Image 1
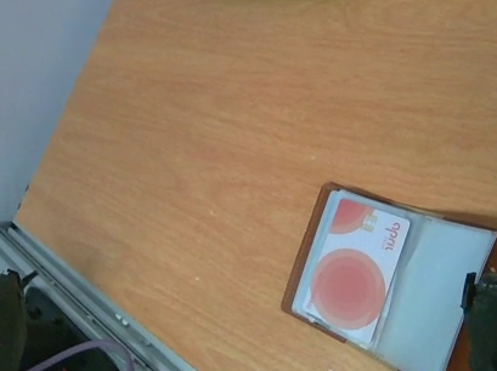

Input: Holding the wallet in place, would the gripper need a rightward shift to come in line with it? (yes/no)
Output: Yes
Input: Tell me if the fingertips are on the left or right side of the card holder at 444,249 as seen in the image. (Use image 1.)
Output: left
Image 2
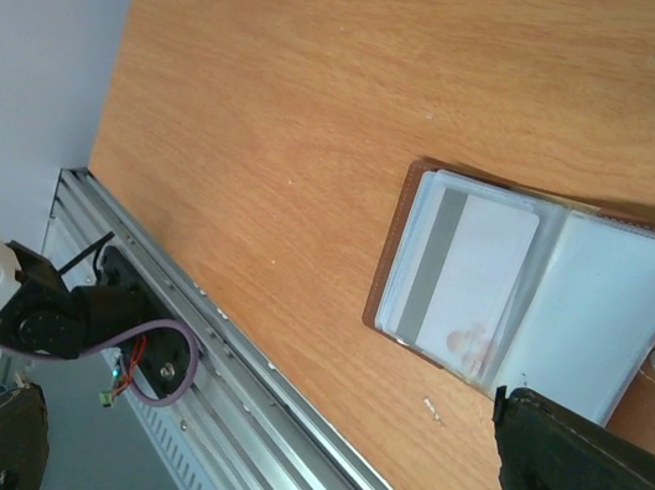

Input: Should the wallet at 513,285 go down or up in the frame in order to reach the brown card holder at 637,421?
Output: down
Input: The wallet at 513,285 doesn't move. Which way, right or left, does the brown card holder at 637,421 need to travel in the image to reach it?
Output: left
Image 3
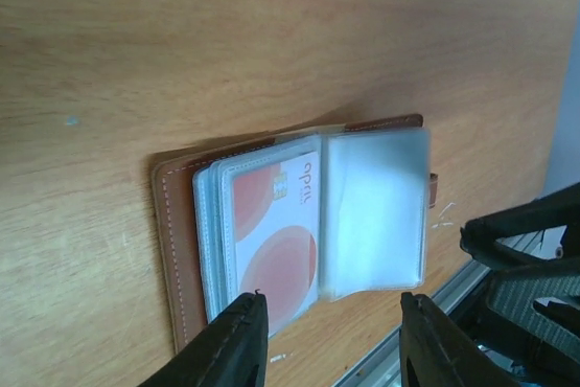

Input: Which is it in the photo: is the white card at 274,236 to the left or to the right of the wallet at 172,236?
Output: right
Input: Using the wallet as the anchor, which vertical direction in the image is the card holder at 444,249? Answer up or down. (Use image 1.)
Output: up
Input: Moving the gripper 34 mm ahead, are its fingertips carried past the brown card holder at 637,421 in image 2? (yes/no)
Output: No
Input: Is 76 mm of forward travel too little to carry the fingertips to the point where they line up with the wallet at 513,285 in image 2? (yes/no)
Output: Yes
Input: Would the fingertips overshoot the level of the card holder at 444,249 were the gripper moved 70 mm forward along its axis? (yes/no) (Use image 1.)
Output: No
